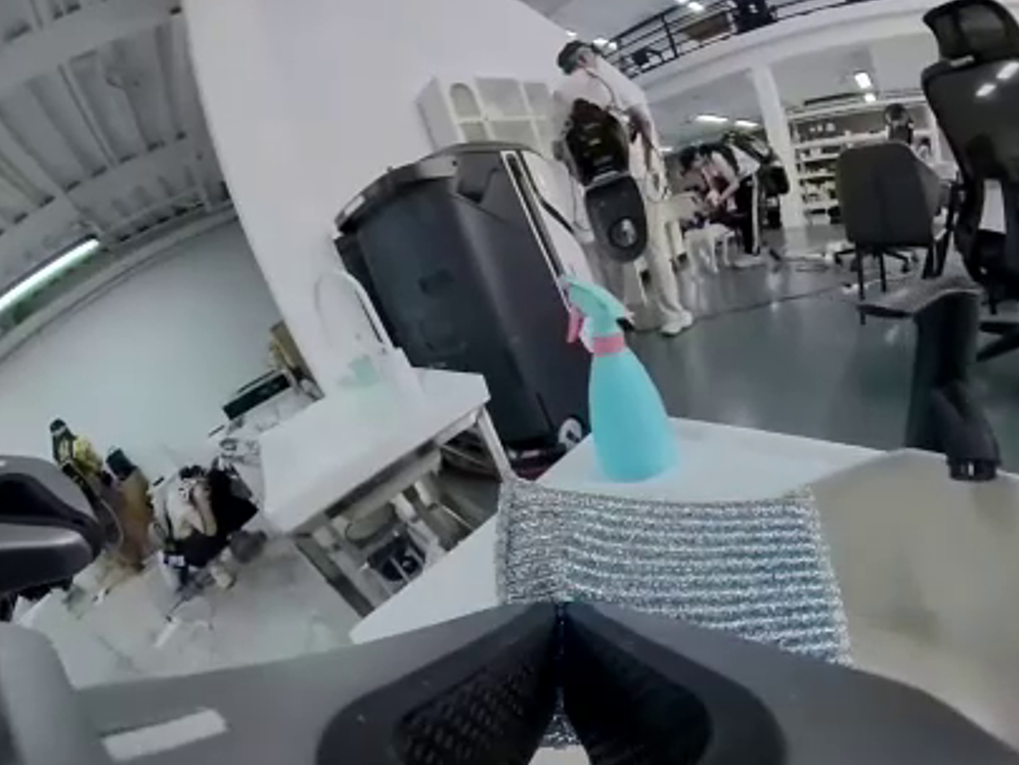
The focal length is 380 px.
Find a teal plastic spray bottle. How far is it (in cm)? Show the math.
Location: (632, 436)
Endpoints: (599, 288), (642, 479)
Size in pixels = sqrt((642 - 599)^2 + (479 - 288)^2) = 196 px
Physical size: about 19.4 cm
Depth = focal length * physical size / size in pixels = 380 * 19.4 / 196 = 37.6 cm
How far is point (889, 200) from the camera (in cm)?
111.3
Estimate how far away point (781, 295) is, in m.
2.26
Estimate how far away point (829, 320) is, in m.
1.73
